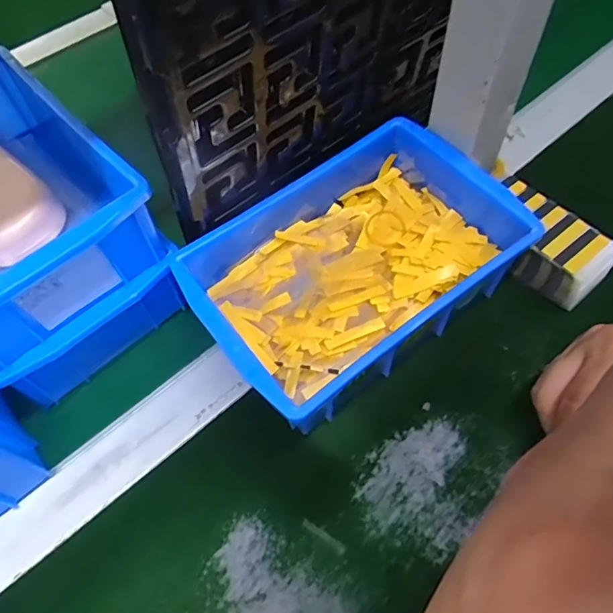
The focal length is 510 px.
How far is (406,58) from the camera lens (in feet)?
1.10

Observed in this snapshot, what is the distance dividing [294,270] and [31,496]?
0.702ft

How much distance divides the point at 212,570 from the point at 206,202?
20.9 cm

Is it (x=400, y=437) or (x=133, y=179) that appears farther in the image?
(x=400, y=437)

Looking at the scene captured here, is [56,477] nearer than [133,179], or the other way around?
[133,179]

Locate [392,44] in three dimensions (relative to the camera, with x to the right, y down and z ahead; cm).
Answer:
(5.3, -16.1, 31.4)

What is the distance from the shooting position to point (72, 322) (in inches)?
11.86

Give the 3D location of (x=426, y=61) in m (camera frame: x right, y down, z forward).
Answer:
(0.084, -0.172, 0.358)

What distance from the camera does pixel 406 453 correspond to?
1.015 feet

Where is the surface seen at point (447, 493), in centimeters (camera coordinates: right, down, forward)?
(8.1, 10.9, 29.6)

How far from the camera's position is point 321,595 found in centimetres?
27.4

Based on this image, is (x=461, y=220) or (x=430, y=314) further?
(x=461, y=220)

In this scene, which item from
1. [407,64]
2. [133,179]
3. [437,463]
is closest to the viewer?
[133,179]

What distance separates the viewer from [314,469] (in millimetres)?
308

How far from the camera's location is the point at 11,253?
1.018ft

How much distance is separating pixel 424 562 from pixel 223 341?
0.534 ft

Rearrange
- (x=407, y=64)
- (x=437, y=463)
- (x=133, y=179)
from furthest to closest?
1. (x=407, y=64)
2. (x=437, y=463)
3. (x=133, y=179)

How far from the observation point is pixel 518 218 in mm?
317

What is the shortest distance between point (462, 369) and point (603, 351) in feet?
0.38

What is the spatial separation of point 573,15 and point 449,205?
17.6 centimetres

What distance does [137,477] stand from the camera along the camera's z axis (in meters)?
0.31

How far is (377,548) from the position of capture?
283mm

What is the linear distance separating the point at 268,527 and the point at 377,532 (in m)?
0.06
